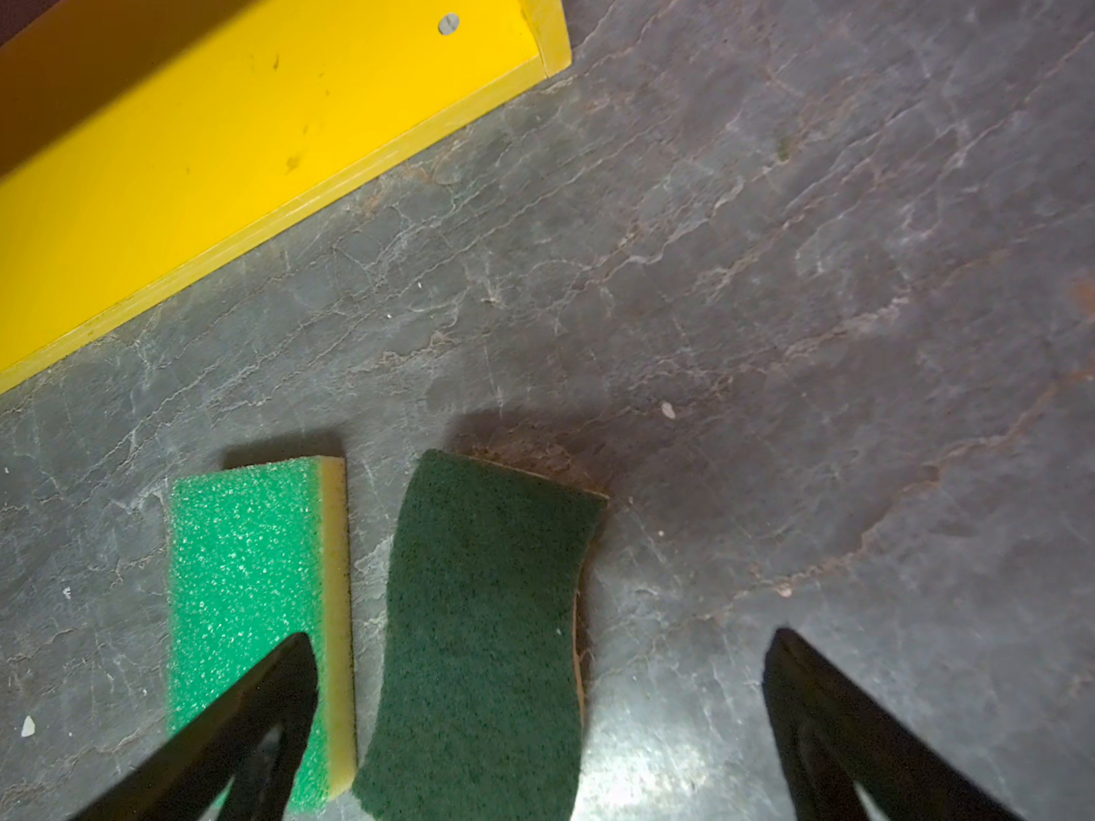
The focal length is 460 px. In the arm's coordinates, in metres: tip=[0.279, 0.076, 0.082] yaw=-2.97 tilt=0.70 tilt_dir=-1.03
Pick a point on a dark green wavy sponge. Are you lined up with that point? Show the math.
Dark green wavy sponge: at (482, 624)
Spot straight below the gripper: (576, 604)
Gap right in the picture ≈ -0.029 m
Gap up in the picture ≈ -0.006 m
Picture right, in the arm's axes = (cos(yaw), sin(yaw)) = (cos(-2.97), sin(-2.97)) = (-0.985, -0.171)
Picture up, in the arm's axes = (-sin(yaw), cos(yaw)) = (0.171, -0.985)
Move = gap right × picture right + gap up × picture up = -0.029 × (-0.985, -0.171) + (-0.006) × (0.171, -0.985) = (0.028, 0.011) m
Target = tip + move = (0.279, 0.076) + (0.028, 0.011) = (0.307, 0.087) m
Length of the move = √(0.028² + 0.011²) = 0.030 m
Lined up (within 0.02 m)? 0.030 ≥ 0.02, so no
